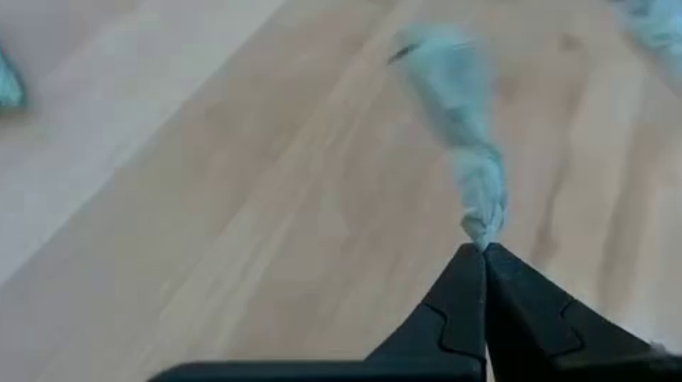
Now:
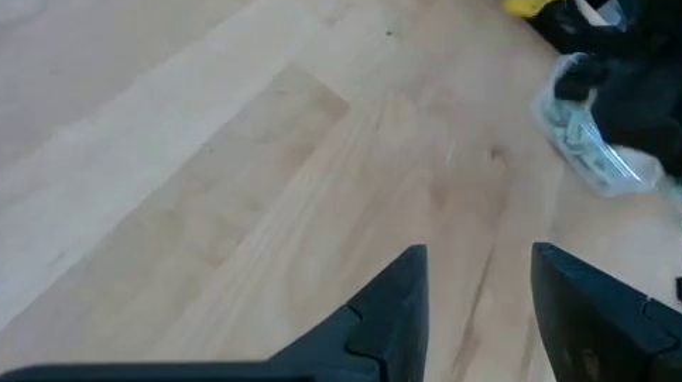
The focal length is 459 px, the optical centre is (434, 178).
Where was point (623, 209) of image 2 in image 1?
out of view
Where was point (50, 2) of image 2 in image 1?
out of view
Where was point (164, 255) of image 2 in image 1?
[218, 150]
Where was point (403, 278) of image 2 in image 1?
on the gripper
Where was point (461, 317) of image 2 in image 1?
[534, 218]
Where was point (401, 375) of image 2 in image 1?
on the gripper
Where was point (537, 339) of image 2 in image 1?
[620, 242]
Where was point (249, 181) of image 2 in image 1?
[298, 75]
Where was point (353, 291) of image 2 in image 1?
[416, 188]
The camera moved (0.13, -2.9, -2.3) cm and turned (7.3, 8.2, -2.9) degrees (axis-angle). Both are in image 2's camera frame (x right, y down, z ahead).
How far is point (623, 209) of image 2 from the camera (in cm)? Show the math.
In image 1: out of view, so can't triangulate
Depth by eye ≈ 45.7 cm
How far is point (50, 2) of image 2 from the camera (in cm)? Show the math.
In image 1: out of view, so can't triangulate
Depth by eye ≈ 23.1 cm
